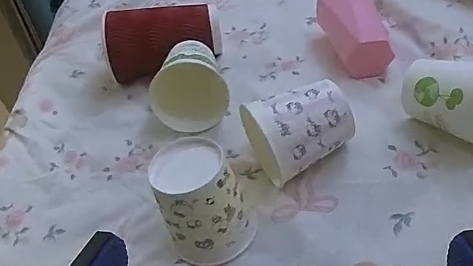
Q1. Which side of the pink box @ [350, 19] do I nudge, left or right, so it ends up farther from the middle of the image?
A1. left

Q2. Starting from the middle of the photo, should the arm slide right or left to avoid the pink box @ [350, 19]?
A2. left

